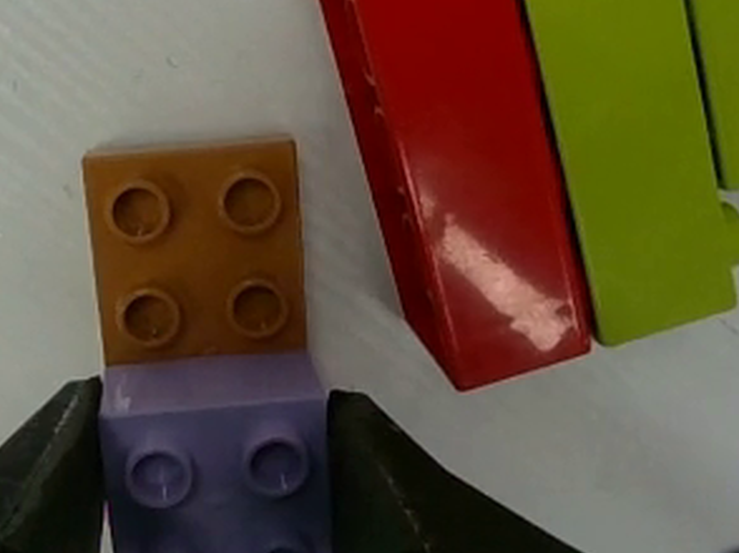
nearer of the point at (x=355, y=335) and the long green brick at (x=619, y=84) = the long green brick at (x=619, y=84)
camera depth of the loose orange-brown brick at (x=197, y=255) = 5.7 in
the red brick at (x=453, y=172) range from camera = 5.0 in
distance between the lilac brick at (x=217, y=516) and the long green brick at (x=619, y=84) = 3.0 in
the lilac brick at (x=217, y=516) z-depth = 5.2 in
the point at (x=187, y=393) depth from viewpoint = 5.3 in
